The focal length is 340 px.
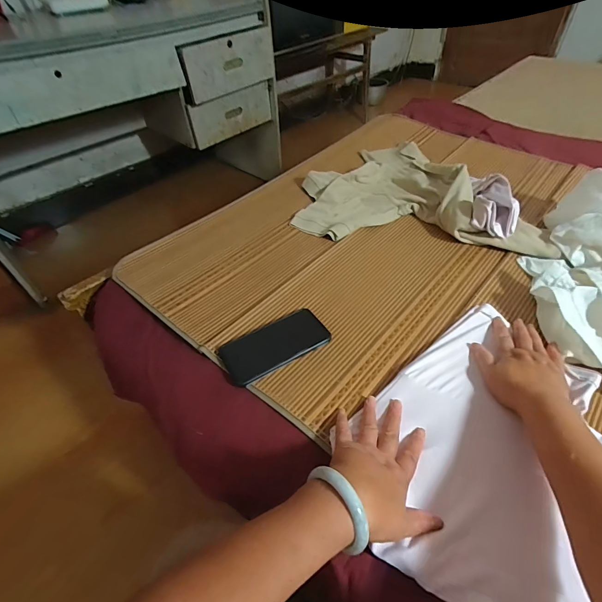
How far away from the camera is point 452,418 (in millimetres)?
431

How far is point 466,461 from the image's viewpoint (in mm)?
395

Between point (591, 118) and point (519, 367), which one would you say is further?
point (591, 118)

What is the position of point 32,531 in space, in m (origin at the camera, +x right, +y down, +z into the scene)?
(-0.615, 0.529, 0.781)

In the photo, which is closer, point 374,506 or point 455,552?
point 374,506

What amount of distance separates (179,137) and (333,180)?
0.819 m

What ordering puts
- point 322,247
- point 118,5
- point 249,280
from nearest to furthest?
point 249,280 < point 322,247 < point 118,5

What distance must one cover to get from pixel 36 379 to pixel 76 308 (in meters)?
0.607

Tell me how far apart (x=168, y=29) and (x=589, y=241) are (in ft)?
3.859

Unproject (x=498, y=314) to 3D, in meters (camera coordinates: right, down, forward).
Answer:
(0.317, 0.022, 0.538)

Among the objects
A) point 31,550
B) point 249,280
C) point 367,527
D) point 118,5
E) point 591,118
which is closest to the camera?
point 367,527

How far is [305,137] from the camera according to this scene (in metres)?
2.272

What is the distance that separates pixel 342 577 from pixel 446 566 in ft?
0.336

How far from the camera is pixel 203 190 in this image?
188.9cm

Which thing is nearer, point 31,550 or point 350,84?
point 31,550

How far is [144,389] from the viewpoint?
0.545 m

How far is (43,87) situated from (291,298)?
33.79 inches

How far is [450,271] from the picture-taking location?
62.5 centimetres

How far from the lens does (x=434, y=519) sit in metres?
0.348

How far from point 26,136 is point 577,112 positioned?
1.889m

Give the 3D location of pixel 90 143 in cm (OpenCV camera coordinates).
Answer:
(-78.6, -59.1, 129.8)

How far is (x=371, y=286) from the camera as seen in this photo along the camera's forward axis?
60.9cm

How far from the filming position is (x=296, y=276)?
62.7cm
